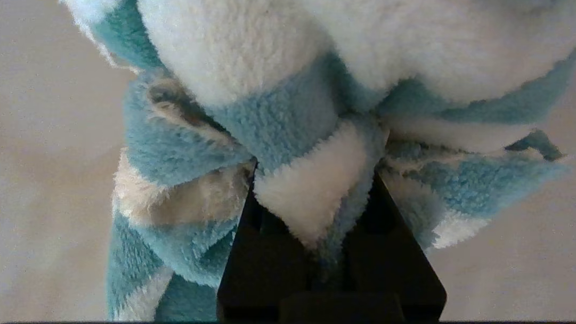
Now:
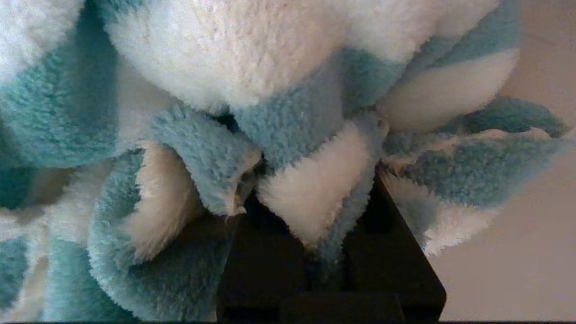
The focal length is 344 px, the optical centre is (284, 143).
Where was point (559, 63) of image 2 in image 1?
out of view
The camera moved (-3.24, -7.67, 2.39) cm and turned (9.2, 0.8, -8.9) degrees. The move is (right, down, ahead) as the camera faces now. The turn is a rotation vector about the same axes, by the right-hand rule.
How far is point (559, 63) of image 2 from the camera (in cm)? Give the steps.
Match in image 1: out of view, so can't triangulate
Estimated depth ≈ 13.5 cm
